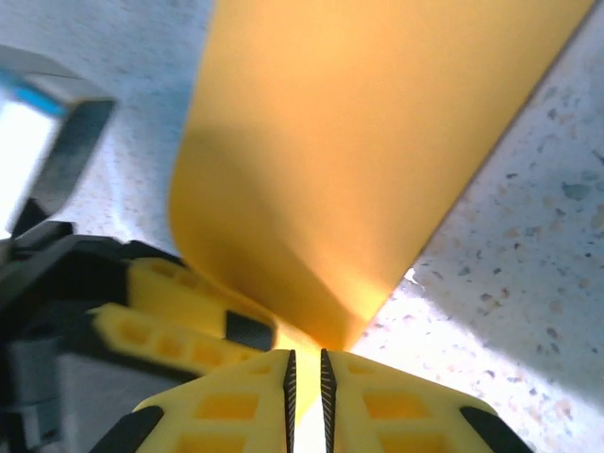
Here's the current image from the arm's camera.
**Question:** Quick sanity check: the spot at pixel 209,248 more than 3 inches out from the camera? Return JSON.
**Answer:** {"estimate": true}

**Question:** Quick sanity check: the spot at pixel 197,266 more than 3 inches out from the camera? Return JSON.
**Answer:** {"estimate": true}

**Question:** Quick sanity check: the spot at pixel 240,100 more than 10 inches out from the camera? Return JSON.
**Answer:** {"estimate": false}

**Question:** Quick sanity check: the spot at pixel 500,308 more than 4.6 inches out from the camera? Return JSON.
**Answer:** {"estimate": false}

